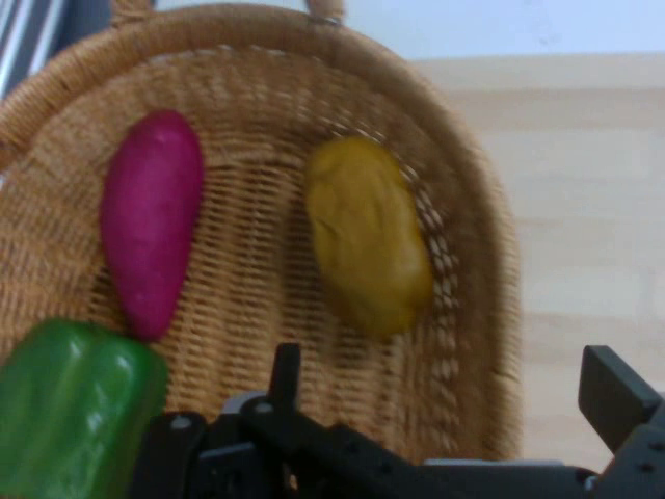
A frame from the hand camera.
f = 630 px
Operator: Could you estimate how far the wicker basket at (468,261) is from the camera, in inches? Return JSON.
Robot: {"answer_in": 10.4}
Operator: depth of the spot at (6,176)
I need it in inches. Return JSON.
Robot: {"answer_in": 12.2}
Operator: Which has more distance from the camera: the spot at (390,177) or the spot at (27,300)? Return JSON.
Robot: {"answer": "spot at (27,300)"}
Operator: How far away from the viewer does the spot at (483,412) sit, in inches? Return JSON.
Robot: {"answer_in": 9.4}
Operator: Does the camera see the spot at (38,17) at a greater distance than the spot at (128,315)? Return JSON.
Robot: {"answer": true}
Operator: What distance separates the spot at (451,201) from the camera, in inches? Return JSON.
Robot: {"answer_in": 10.9}
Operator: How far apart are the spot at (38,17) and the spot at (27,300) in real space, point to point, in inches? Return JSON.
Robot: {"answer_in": 10.8}
